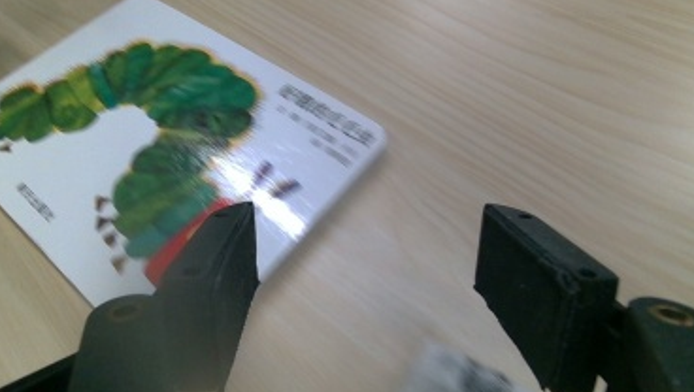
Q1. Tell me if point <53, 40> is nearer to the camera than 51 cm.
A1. Yes.

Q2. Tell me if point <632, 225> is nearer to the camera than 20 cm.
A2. Yes.

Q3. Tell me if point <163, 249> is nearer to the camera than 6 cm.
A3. No.

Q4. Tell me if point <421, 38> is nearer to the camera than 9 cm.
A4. No.

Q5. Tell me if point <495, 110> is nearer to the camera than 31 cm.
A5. Yes.

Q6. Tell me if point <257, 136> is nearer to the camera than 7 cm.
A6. No.

